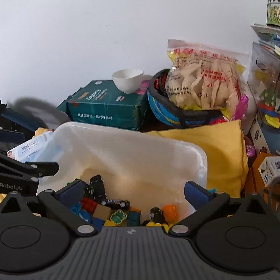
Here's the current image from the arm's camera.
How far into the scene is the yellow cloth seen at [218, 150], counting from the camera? Roughly 30.0 cm.
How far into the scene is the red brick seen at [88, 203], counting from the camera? Roughly 28.2 cm.
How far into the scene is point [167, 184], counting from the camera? Roughly 30.2 cm.
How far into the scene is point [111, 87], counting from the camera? Roughly 51.9 cm.
